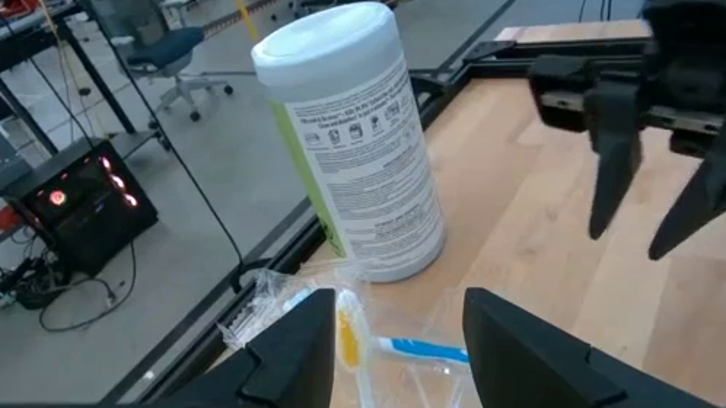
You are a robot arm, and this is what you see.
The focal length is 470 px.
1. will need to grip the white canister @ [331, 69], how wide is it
0.100m or so.
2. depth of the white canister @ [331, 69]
Looks like 0.303m.
